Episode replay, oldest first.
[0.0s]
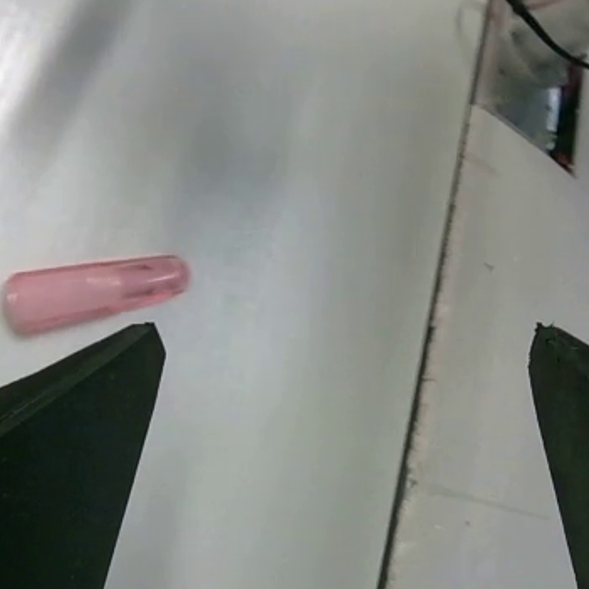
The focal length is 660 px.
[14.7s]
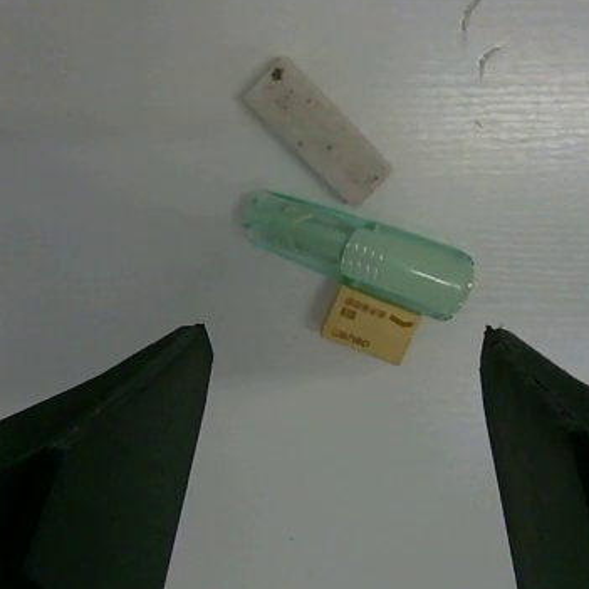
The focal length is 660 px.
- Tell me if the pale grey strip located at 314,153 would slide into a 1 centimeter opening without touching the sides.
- No.
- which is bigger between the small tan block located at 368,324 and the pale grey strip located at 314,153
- The pale grey strip, I'd say.
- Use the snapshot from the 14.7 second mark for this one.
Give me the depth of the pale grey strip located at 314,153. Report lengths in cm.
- 22.7 centimeters or so.
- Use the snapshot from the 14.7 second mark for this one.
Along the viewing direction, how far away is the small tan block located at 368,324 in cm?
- About 24.2 centimeters.
